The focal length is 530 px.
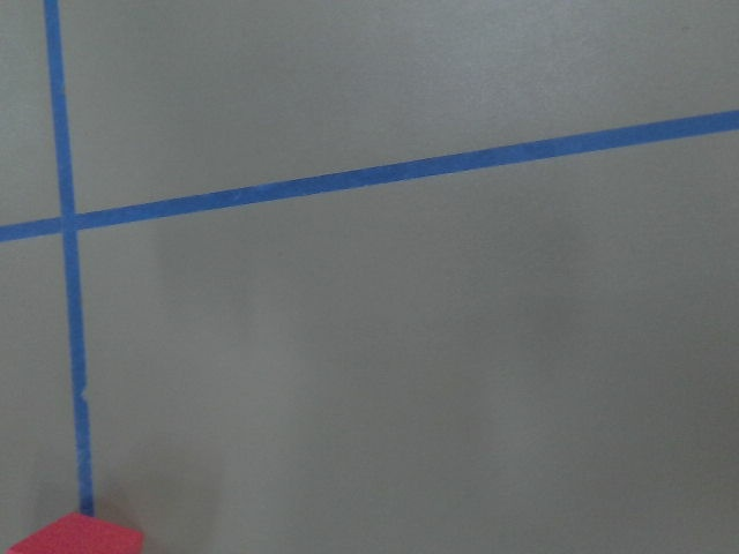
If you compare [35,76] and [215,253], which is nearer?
[215,253]

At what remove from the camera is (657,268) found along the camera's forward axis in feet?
0.90

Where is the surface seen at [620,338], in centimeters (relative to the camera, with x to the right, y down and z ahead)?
(13.0, 3.3, 27.7)

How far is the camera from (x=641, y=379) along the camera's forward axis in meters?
0.27

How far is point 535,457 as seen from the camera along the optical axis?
0.28 meters

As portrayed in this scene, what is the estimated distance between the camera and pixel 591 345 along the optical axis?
0.28 m

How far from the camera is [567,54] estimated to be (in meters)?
0.29

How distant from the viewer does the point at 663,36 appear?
0.28 metres

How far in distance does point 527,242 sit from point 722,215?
0.10 metres

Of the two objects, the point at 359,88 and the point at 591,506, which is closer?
the point at 591,506

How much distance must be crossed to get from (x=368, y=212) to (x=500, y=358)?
0.353ft

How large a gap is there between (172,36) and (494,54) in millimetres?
193

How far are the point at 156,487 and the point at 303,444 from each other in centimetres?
9.3

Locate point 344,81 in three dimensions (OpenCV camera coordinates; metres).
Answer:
(-0.014, -0.111, 0.305)

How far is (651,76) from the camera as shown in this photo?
0.28 m

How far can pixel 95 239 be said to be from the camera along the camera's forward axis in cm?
32.6

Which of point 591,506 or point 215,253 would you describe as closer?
point 591,506

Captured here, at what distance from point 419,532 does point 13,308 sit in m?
0.28

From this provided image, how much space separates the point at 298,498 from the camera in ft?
0.98

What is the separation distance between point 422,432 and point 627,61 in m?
0.23

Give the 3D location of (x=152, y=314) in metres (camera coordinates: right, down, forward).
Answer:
(-0.130, 0.024, 0.318)
